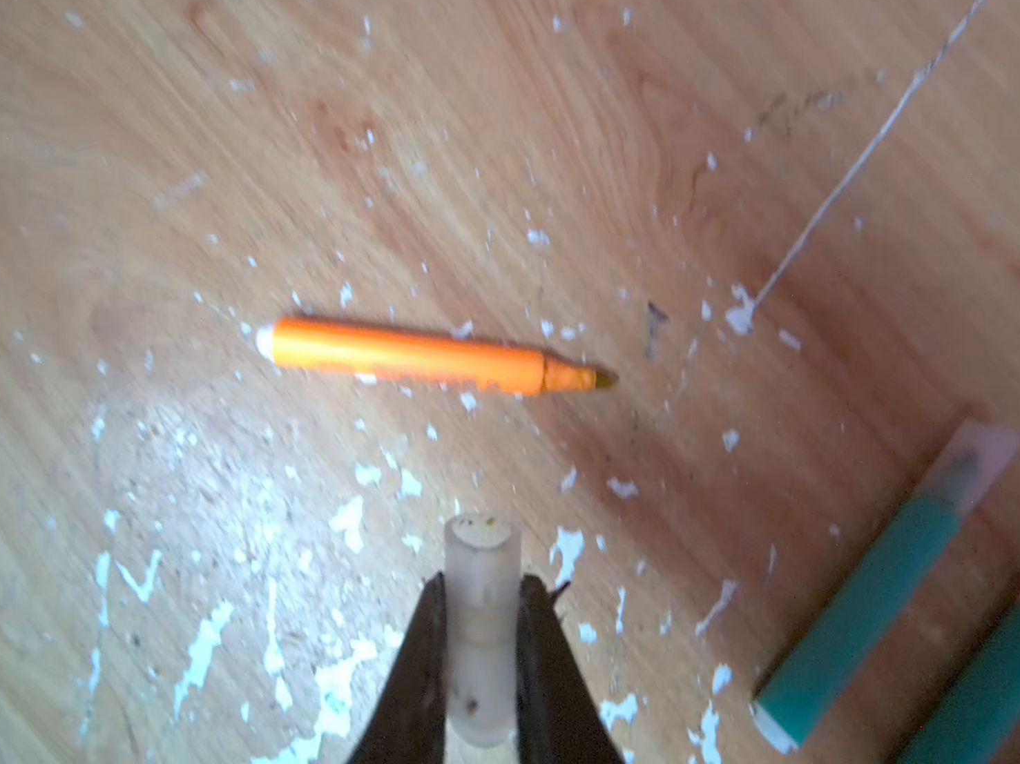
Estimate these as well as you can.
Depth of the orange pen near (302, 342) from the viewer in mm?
The camera is 158 mm from the orange pen near (302, 342).
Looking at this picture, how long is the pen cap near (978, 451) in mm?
Around 35 mm, longest side.
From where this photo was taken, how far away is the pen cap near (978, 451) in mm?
Somewhere near 171 mm.
